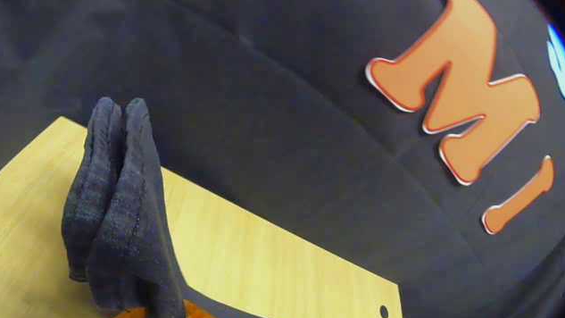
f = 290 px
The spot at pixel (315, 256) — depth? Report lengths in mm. 699
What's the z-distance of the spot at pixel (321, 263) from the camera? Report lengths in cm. 69.8
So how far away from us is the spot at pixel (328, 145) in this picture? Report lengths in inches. 20.6
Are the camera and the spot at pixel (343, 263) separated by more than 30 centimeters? Yes
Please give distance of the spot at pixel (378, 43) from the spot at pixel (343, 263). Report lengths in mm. 640
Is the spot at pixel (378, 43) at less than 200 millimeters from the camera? No
